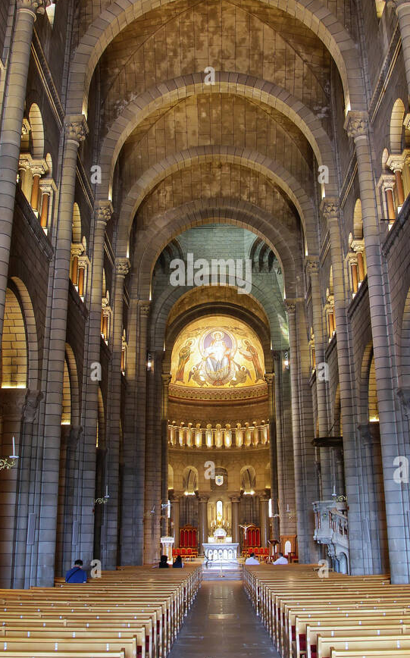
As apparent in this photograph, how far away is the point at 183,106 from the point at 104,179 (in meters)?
8.92

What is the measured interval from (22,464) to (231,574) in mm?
28622

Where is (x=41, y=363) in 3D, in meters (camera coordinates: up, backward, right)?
(-0.90, -18.04, -4.32)

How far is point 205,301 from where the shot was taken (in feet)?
174

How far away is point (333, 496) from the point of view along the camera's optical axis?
26.6m

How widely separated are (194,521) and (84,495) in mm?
38170

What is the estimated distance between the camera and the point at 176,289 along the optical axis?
4658cm

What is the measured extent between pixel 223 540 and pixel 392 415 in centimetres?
4279

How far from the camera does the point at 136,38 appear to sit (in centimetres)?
2796

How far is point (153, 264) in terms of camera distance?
38405mm

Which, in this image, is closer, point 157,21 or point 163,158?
point 157,21

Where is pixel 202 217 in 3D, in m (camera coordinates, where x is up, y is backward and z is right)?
(6.44, -39.21, -0.13)

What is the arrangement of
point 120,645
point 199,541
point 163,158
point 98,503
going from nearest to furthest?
point 120,645 < point 98,503 < point 163,158 < point 199,541

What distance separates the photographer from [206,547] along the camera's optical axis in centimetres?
5087

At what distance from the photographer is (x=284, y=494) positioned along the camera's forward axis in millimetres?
42844

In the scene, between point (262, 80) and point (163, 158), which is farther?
point (163, 158)

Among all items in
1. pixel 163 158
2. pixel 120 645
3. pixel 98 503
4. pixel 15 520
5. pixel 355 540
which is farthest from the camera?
pixel 163 158

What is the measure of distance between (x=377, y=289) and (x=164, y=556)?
19.1 m

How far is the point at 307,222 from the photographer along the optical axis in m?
31.5

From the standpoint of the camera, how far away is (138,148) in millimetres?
33625

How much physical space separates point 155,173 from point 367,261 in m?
16.2

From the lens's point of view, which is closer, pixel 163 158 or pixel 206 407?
pixel 163 158

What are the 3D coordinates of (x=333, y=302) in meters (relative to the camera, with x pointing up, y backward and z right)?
(1.07, -26.78, 5.09)
